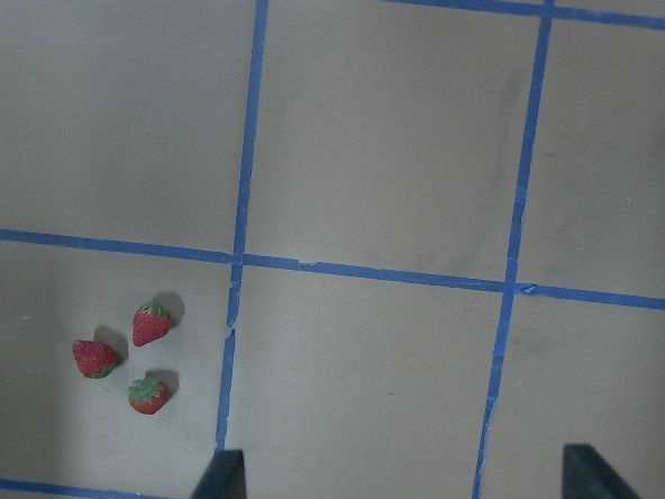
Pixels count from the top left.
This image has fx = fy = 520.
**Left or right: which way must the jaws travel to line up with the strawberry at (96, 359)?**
left

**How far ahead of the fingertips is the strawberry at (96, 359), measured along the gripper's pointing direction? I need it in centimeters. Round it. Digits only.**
28

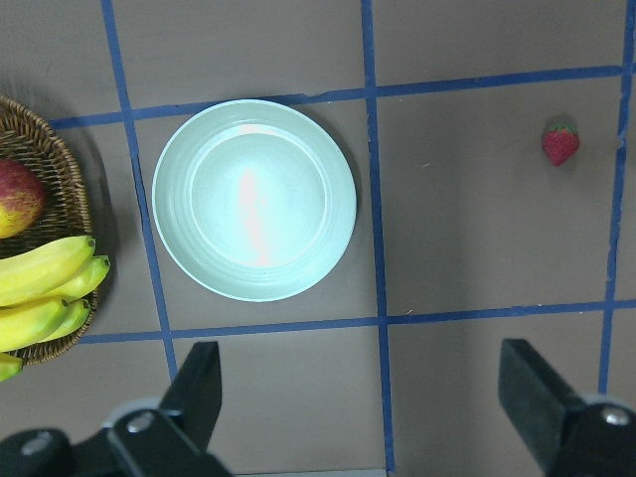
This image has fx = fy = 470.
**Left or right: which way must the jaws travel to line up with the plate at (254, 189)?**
left

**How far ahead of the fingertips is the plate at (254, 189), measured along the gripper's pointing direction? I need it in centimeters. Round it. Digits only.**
31

